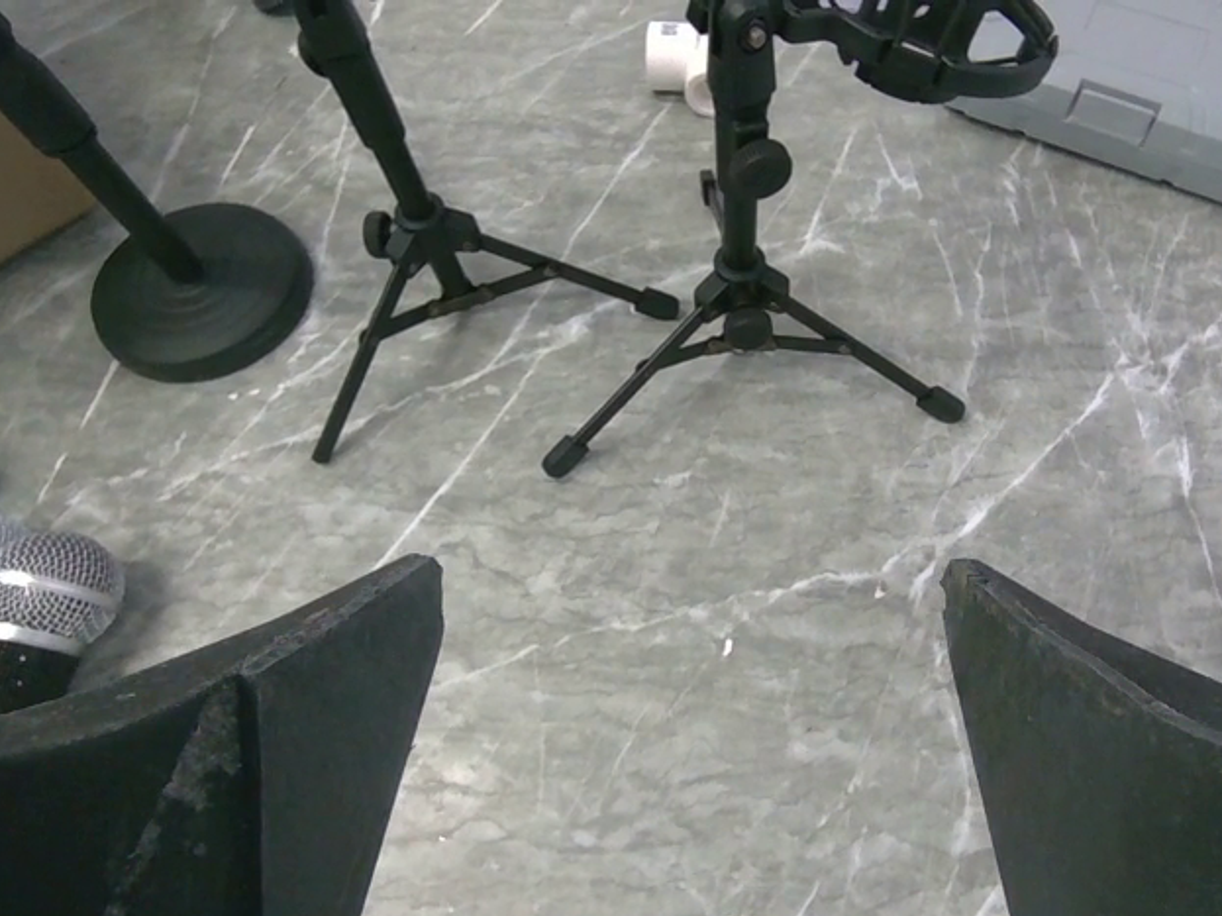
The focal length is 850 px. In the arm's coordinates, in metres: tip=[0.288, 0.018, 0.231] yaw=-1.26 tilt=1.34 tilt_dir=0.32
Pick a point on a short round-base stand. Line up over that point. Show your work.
Short round-base stand: pixel (195, 328)
Spot straight below the gripper: (717, 762)
Gap right in the image: about -0.265 m
Gap up in the image: about 0.205 m
Image right, in the arm's axes = (cos(yaw), sin(yaw)) = (cos(-1.26), sin(-1.26)) = (0.306, -0.952)
Image up, in the arm's axes = (-sin(yaw), cos(yaw)) = (0.952, 0.306)
Move = gap right * image right + gap up * image up = -0.265 * (0.306, -0.952) + 0.205 * (0.952, 0.306) = (0.114, 0.315) m
Goal = tip + move = (0.288, 0.018) + (0.114, 0.315) = (0.402, 0.333) m
Distance to move = sqrt(0.114^2 + 0.315^2) = 0.335 m
Lined up before the move (within 0.02 m)? 0.335 >= 0.02, so no
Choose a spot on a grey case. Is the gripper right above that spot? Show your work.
Grey case: pixel (1175, 97)
Spot straight below the gripper: (717, 762)
Gap right in the image: about 0.246 m
Gap up in the image: about 0.333 m
Image right, in the arm's axes = (cos(yaw), sin(yaw)) = (cos(-1.26), sin(-1.26)) = (0.306, -0.952)
Image up, in the arm's axes = (-sin(yaw), cos(yaw)) = (0.952, 0.306)
Move = gap right * image right + gap up * image up = 0.246 * (0.306, -0.952) + 0.333 * (0.952, 0.306) = (0.392, -0.132) m
Goal = tip + move = (0.288, 0.018) + (0.392, -0.132) = (0.680, -0.114) m
Distance to move = sqrt(0.392^2 + (-0.132)^2) = 0.414 m
Lined up (within 0.02 m)? 0.414 >= 0.02, so no
